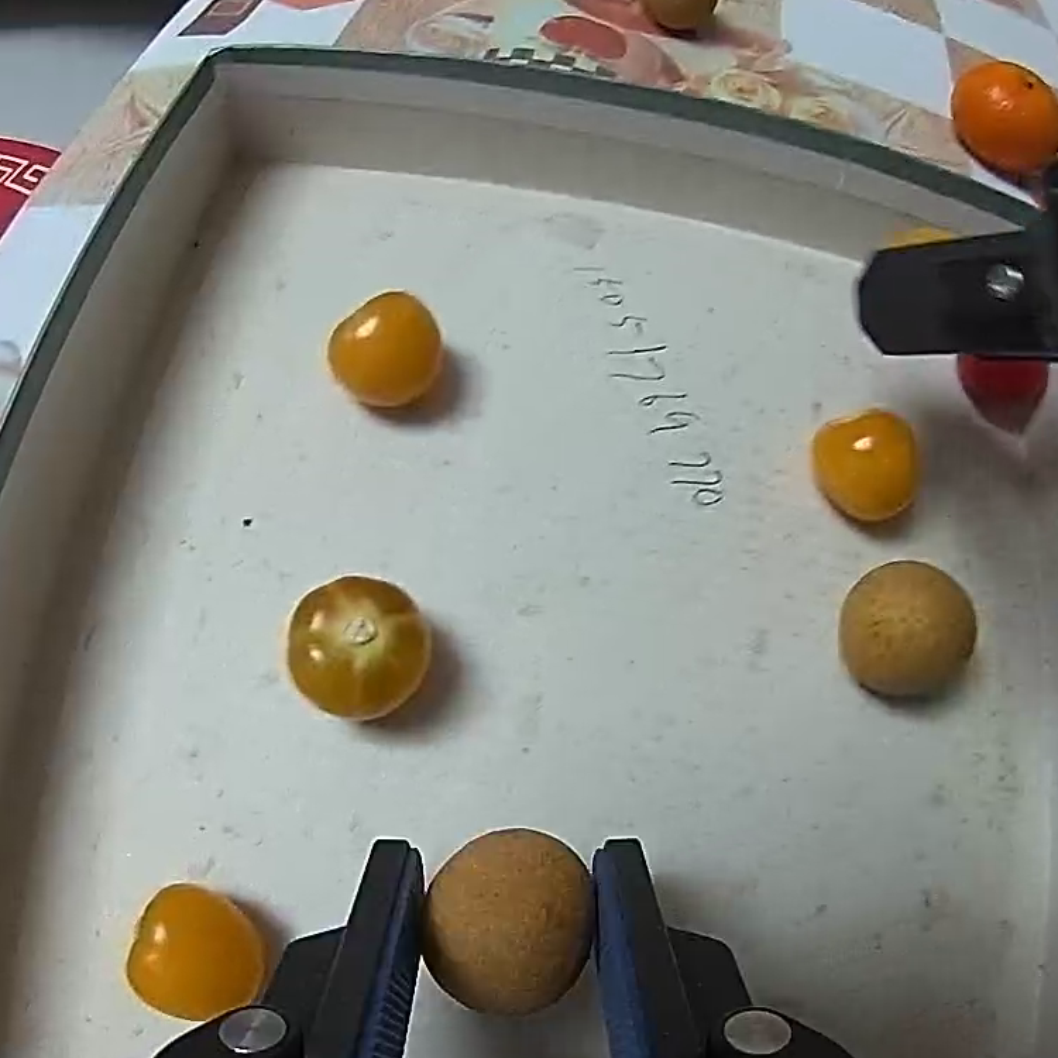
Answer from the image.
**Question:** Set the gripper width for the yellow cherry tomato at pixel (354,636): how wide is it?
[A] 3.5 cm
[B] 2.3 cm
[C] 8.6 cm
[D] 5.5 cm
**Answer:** [B]

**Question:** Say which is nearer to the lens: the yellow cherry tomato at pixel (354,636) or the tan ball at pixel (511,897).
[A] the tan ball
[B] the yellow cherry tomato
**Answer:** [A]

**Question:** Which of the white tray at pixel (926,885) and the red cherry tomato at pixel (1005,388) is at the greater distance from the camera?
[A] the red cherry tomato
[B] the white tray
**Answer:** [A]

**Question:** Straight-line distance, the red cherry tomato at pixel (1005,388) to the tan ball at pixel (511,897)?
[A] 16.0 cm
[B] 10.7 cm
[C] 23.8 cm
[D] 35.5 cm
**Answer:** [A]

